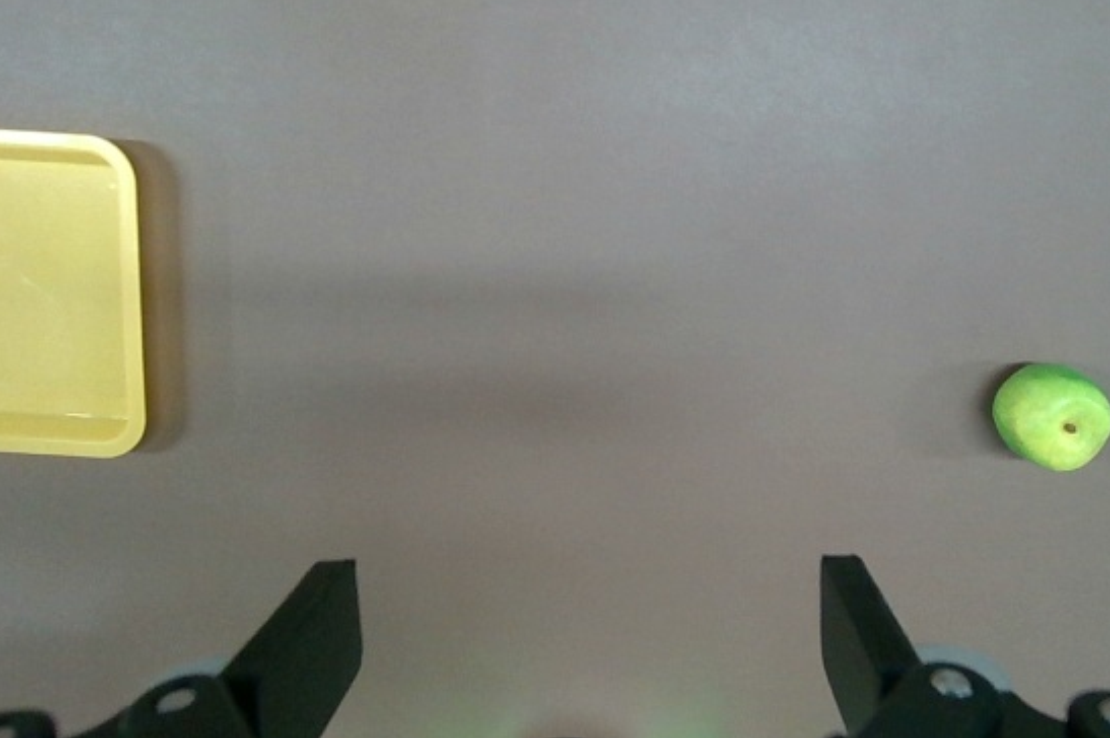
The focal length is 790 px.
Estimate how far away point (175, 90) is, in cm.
62.4
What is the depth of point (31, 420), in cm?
66.0
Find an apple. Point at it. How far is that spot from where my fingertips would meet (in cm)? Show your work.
Where the fingertips would meet: pixel (590, 572), depth ~ 16.4 cm
Apple: pixel (1056, 416), depth ~ 58.7 cm
Ahead = object depth - fingertip depth = 58.7 - 16.4 = 42.3 cm
Right of the fingertips ~ 32.2 cm
Down from the fingertips ~ 3.8 cm
Distance = sqrt(ahead**2 + right**2 + down**2) = sqrt(42.3**2 + 32.2**2 + 3.8**2) = 53.3 cm
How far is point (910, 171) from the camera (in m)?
0.624
